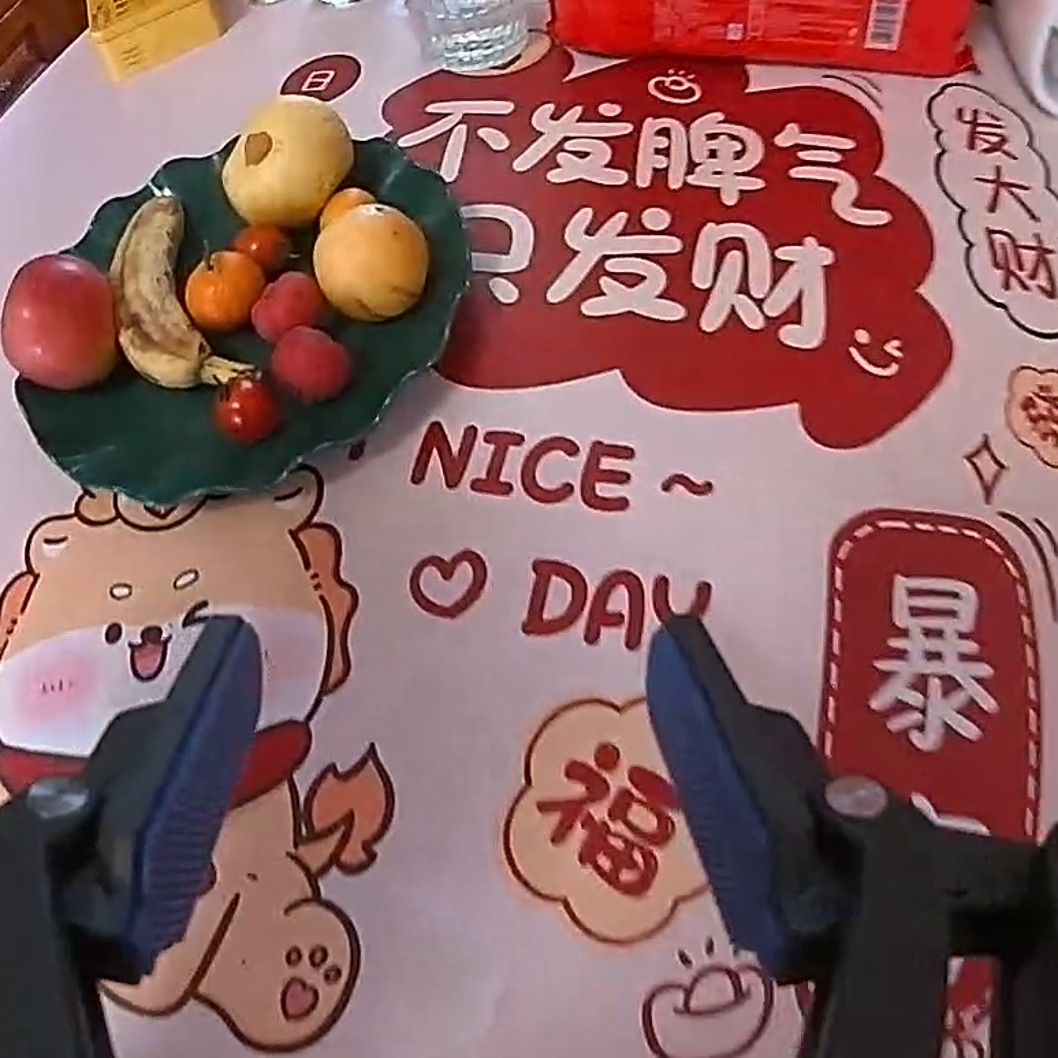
Sliding the yellow round fruit at pixel [369, 260] straight sideways out of the frame, which way is the shorter trip, right or left?
left
If the yellow round fruit at pixel [369, 260] were stacked directly on top of the small red apple at pixel [58, 309], which way would the yellow round fruit at pixel [369, 260] have to shift sideways in the image: left or right?
left
